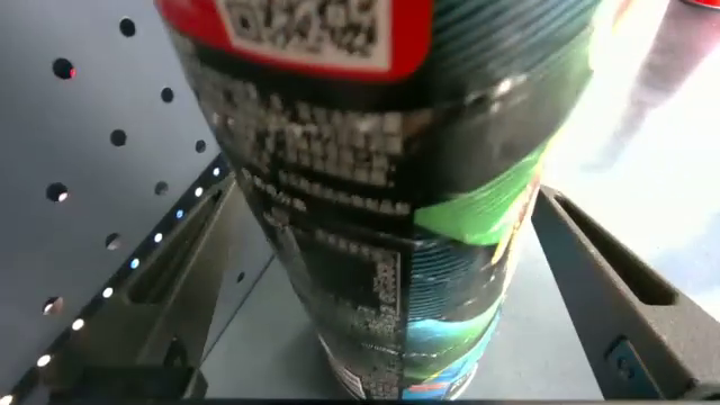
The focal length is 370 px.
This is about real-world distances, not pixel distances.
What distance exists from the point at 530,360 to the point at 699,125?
0.197 metres

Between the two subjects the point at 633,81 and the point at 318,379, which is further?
the point at 633,81

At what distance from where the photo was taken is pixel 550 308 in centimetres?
16.3

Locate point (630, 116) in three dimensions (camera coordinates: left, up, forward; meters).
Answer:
(-0.177, 0.060, 0.238)

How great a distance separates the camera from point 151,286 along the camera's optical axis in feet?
0.267

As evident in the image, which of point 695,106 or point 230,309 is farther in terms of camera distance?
point 695,106

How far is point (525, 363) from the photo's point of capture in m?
0.149

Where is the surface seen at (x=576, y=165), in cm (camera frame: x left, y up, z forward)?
(-12.7, 2.5, 21.5)

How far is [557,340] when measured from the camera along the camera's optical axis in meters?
0.154

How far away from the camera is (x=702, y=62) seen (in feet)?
0.881

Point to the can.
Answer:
[383, 225]

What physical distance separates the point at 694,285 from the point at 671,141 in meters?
0.102

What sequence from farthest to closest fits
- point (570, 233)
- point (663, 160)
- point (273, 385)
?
1. point (663, 160)
2. point (273, 385)
3. point (570, 233)

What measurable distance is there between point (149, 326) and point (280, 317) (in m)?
0.105

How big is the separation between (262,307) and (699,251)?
20.9cm

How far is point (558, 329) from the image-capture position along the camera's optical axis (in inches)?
6.19

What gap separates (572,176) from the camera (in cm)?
21.0

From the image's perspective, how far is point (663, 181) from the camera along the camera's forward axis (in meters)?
0.201
